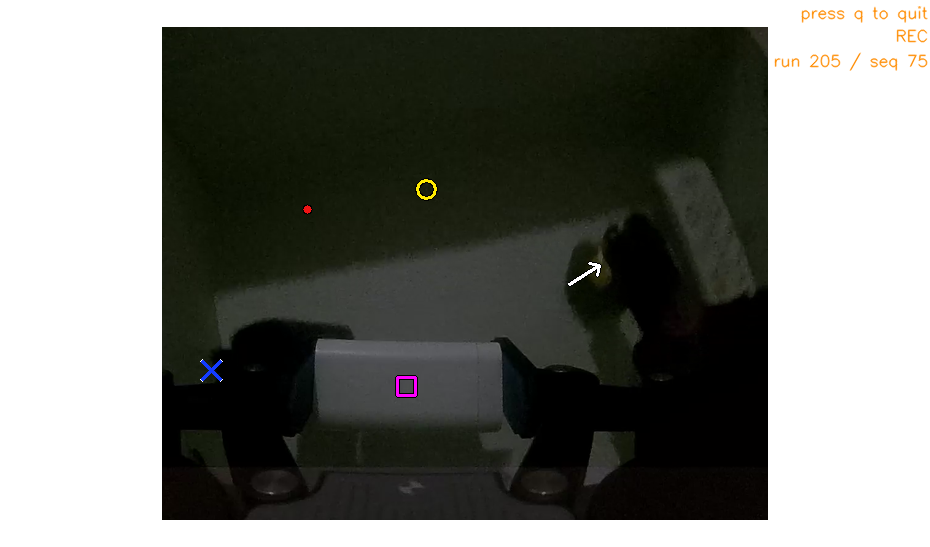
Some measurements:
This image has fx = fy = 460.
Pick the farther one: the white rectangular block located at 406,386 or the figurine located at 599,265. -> the figurine
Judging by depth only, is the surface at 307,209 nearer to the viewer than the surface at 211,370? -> no
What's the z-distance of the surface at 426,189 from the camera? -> roughly 26.3 cm
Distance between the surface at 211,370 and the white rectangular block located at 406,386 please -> roughly 14.1 cm
